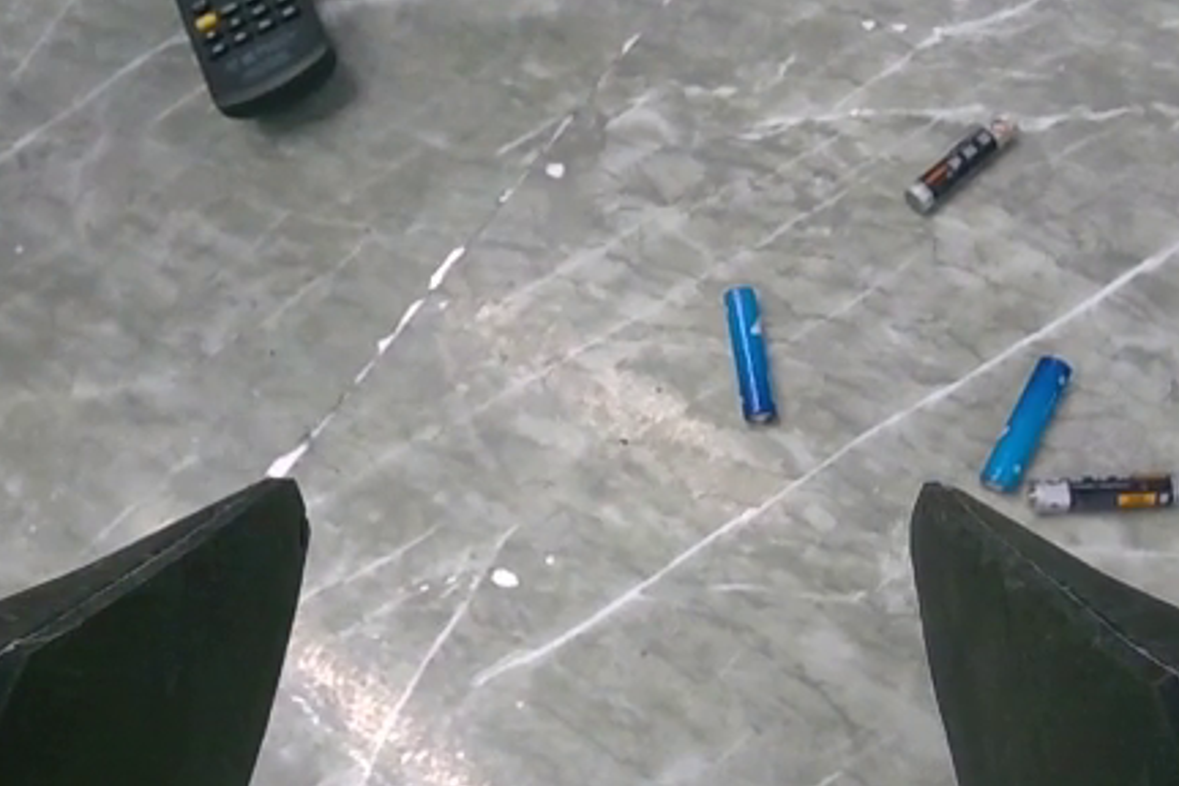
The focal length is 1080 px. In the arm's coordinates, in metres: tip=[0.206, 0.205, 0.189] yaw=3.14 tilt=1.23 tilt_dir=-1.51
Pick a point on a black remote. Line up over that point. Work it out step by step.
Black remote: at (266, 53)
Where the gripper would land: (736, 648)
Offset right in the picture ≈ -0.158 m
Offset up in the picture ≈ 0.208 m
Picture right, in the arm's axes = (cos(yaw), sin(yaw)) = (cos(3.14), sin(3.14)) = (-1.000, 0.002)
Picture up, in the arm's axes = (-sin(yaw), cos(yaw)) = (-0.002, -1.000)
Move = offset right · picture right + offset up · picture up = -0.158 · (-1.000, 0.002) + 0.208 · (-0.002, -1.000) = (0.158, -0.208) m
New position = tip + move = (0.206, 0.205) + (0.158, -0.208) = (0.364, -0.003) m
Length of the move = √(0.158² + (-0.208)²) = 0.261 m
Lined up already (within 0.02 m)? 0.261 ≥ 0.02, so no
